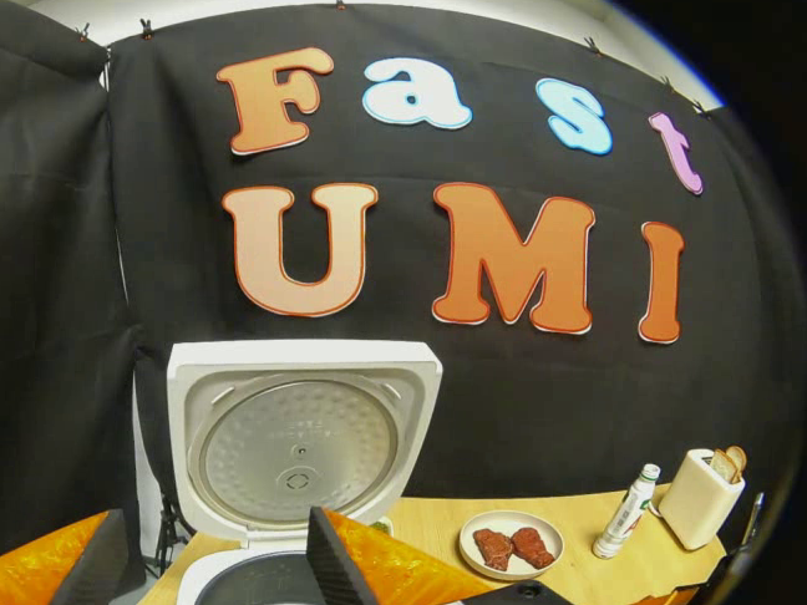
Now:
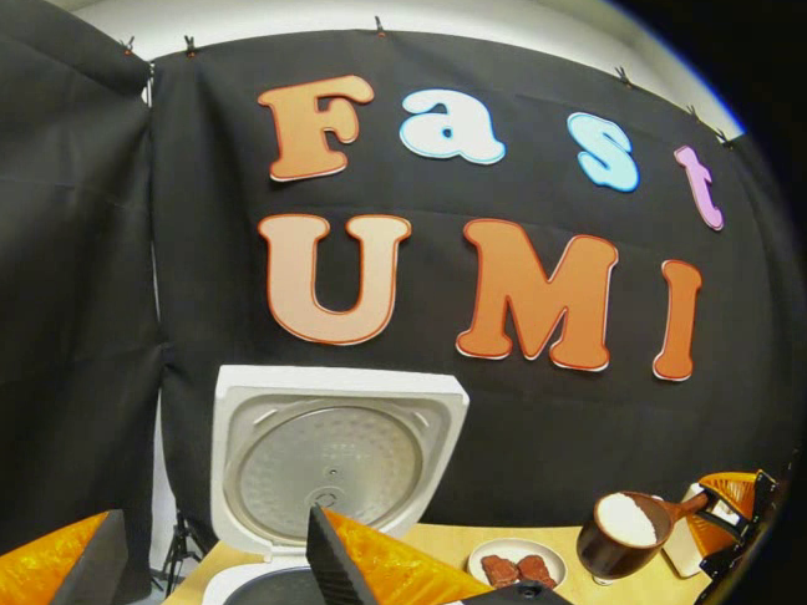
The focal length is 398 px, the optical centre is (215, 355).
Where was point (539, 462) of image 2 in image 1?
[527, 430]
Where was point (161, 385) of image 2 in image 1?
[134, 368]
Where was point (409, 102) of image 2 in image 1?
[371, 71]
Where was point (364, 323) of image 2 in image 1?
[335, 292]
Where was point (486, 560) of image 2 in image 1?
[478, 535]
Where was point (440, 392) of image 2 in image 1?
[411, 361]
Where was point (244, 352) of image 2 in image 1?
[215, 329]
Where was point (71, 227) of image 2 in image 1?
[29, 215]
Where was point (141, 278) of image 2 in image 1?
[106, 262]
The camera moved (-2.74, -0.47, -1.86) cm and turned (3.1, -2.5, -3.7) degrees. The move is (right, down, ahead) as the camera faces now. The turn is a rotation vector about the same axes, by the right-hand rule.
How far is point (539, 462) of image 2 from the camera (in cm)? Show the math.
Match in image 1: (527, 430)
Lens distortion: too large to triangulate
Depth by eye ~ 62.8 cm
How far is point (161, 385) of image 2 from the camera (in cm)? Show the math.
Match in image 1: (134, 368)
Lens distortion: small
Corrected for the turn = (134, 368) rotated by (-3.1, 2.5, 3.7) degrees = (150, 385)
Disparity in x = 150 - 161 = -11 px
Pixels from centre = 150 - 215 = -65 px
Depth = (focal length * move right - pixels from centre * move ahead) / disparity = (398 * (-2.74) - (-65) * (-1.86)) / (-11) = (-1090.52 - 120.9) / (-11) = -1211.42 / (-11) = 110.1 cm
